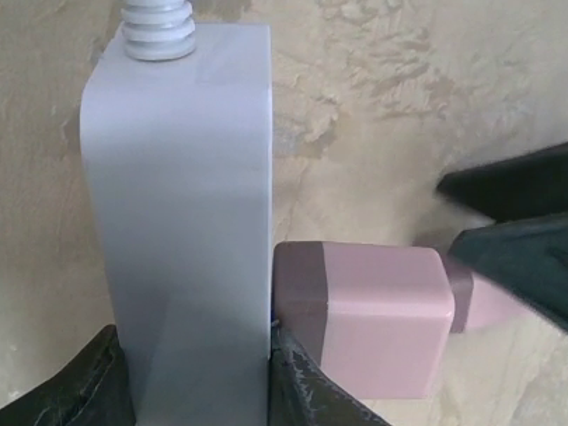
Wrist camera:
**Okay, the surface at column 218, row 191 versus the surface at column 62, row 250: which one's closer to the camera? Answer in a sentence.**
The surface at column 218, row 191 is closer.

**Camera-to-surface at column 377, row 285 range? Round it. Answer in a sentence.**
It's roughly 15 centimeters from the lens.

**camera to the surface at column 564, row 405 distance pls
Round it. Tell me briefly.**
44 centimeters from the camera.

**What depth would a depth sensor at the camera report for the surface at column 17, row 421? Round it. Tell me briefly.**
8 centimeters.

